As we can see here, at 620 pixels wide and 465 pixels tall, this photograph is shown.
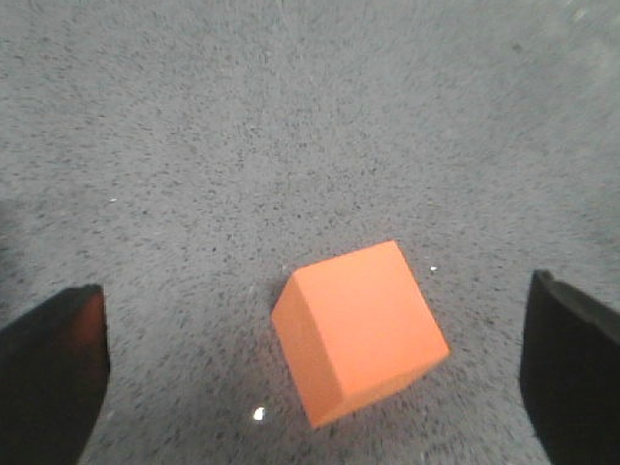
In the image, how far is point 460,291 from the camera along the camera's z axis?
37.8cm

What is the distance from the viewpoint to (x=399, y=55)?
1.555 feet

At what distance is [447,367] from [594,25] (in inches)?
15.65

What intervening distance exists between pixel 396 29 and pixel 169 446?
360mm

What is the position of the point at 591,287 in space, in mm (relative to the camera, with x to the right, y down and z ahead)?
(187, 36, 404)

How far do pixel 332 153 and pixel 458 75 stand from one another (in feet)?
0.48

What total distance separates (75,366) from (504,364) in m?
0.32

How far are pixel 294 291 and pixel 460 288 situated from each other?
13.5cm

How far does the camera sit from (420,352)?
28.0 cm

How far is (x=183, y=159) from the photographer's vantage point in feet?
1.23

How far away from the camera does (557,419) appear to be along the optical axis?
0.09 m

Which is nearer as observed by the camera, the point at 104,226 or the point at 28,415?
the point at 28,415

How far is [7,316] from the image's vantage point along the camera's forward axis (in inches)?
11.91

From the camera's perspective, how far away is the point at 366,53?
18.34 inches

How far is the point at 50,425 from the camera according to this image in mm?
83

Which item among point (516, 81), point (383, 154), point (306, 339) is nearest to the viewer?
point (306, 339)

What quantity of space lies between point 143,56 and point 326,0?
167mm

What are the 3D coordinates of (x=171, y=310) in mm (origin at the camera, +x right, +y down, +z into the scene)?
(-74, 41, 325)

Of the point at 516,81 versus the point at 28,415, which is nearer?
the point at 28,415

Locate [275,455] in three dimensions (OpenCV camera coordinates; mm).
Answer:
(-17, 108, 302)

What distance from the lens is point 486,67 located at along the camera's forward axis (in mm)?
492

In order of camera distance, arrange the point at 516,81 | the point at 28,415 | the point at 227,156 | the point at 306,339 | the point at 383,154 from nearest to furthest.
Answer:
1. the point at 28,415
2. the point at 306,339
3. the point at 227,156
4. the point at 383,154
5. the point at 516,81

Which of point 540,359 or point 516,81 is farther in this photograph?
point 516,81
